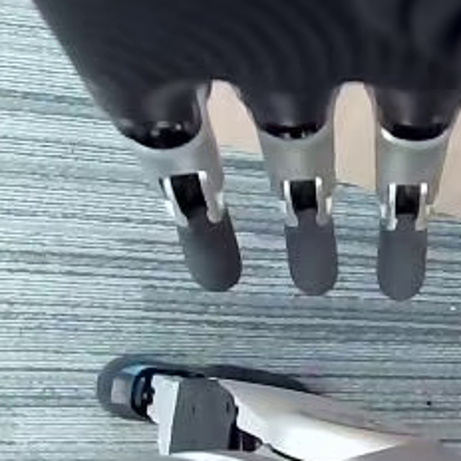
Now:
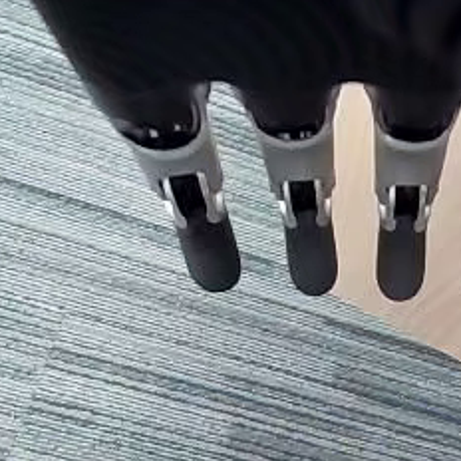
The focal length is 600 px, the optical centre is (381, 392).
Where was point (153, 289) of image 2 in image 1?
[21, 163]
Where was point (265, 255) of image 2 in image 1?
hidden
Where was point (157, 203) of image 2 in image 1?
out of view
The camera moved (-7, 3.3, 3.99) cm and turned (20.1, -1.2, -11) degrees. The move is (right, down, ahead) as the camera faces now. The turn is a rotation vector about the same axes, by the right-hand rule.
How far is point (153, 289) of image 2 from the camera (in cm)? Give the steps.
Match in image 1: (21, 163)
Lens distortion: small
Without the rotation = (21, 163) rotated by (-20.1, 1.2, 11) degrees = (93, 328)
Parallax in x = 93 - 153 = -60 px
Pixels from centre = 93 - 381 = -288 px
Depth = (focal length · move right - pixels from centre · move ahead) / parallax = (600 · (-7) - (-288) · 3.99) / (-60) = (-4200 - (-1149.12)) / (-60) = -3050.88 / (-60) = 50.8 cm
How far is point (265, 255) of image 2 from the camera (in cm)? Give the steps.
Match in image 1: hidden, so can't triangulate
Depth ≈ 55.2 cm
